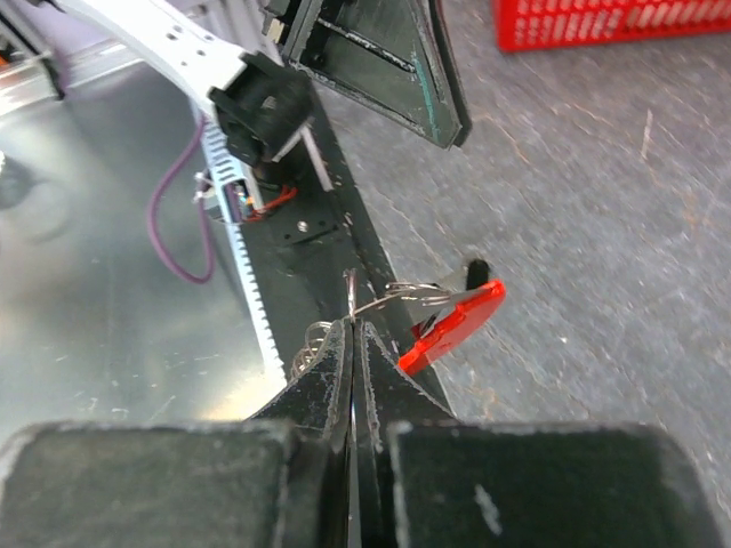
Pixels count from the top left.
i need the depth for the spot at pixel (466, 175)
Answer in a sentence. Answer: Relative to the camera, the spot at pixel (466, 175) sits at a depth of 544mm.
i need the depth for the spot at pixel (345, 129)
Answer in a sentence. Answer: Relative to the camera, the spot at pixel (345, 129) sits at a depth of 586mm.
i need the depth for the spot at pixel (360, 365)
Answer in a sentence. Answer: Relative to the camera, the spot at pixel (360, 365) sits at a depth of 108mm.
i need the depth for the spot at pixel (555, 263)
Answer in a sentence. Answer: Relative to the camera, the spot at pixel (555, 263) sits at a depth of 496mm.
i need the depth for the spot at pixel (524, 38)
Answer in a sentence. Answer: Relative to the camera, the spot at pixel (524, 38) sits at a depth of 564mm.
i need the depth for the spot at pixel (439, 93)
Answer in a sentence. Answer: Relative to the camera, the spot at pixel (439, 93) sits at a depth of 218mm.
